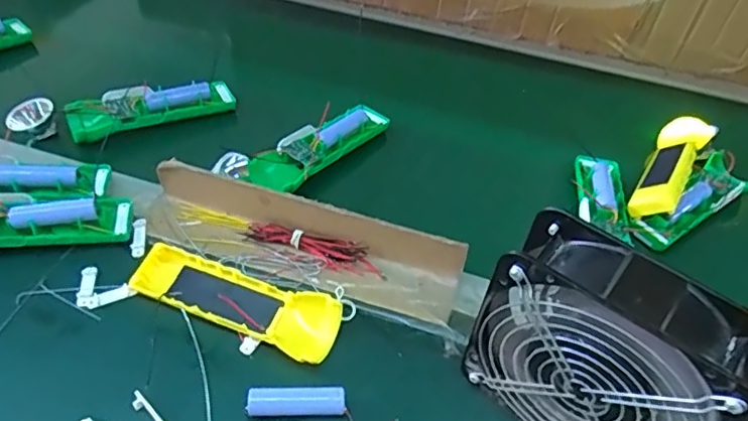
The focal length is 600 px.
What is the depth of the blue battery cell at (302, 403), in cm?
41.0
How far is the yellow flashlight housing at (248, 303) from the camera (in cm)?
45.7
